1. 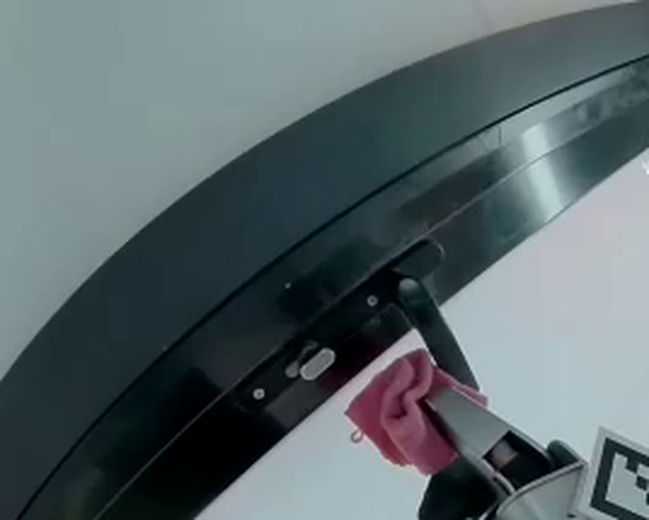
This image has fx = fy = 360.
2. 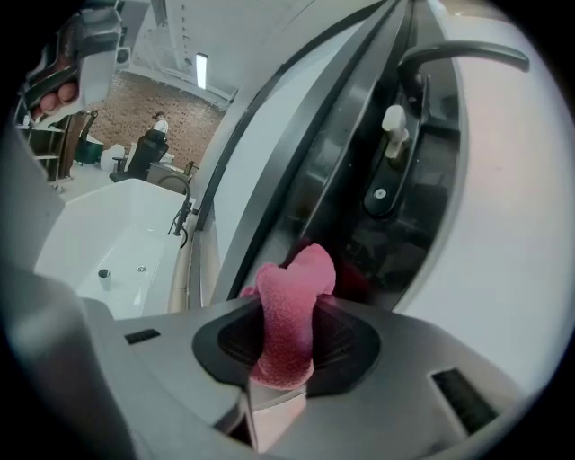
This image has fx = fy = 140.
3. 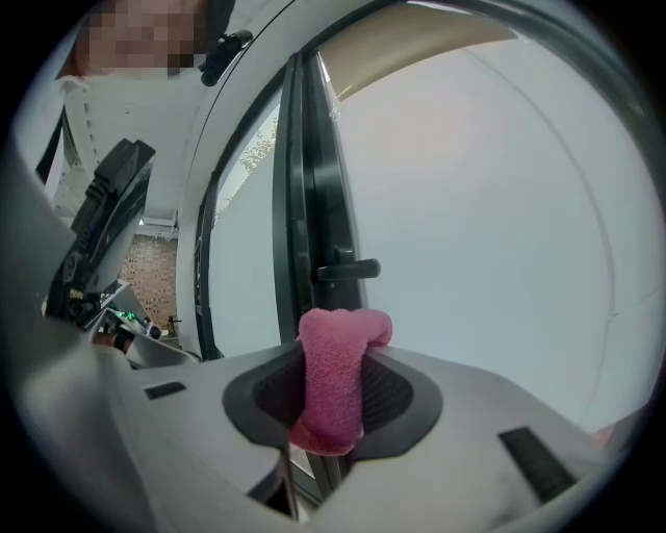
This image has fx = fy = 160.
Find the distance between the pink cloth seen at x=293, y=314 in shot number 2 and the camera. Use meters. 0.078 meters
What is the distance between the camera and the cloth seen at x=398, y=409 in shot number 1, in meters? 0.261 meters
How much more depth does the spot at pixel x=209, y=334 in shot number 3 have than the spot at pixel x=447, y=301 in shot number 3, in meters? 1.142 meters
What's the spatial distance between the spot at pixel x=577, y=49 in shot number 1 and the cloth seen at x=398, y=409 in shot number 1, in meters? 0.381 meters
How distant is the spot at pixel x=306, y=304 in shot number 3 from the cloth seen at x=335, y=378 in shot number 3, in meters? 0.220 meters
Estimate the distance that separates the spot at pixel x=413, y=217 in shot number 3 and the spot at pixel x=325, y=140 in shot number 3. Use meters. 0.296 meters
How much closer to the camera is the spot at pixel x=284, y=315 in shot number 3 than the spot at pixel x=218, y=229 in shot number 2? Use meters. 0.475 meters
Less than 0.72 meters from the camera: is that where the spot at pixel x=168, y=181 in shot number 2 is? No
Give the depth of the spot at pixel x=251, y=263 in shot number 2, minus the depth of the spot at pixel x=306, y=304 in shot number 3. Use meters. -0.129 meters
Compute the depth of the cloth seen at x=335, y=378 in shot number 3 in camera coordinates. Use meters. 0.082 meters
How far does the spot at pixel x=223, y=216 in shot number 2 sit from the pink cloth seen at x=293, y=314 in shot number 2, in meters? 0.816 meters
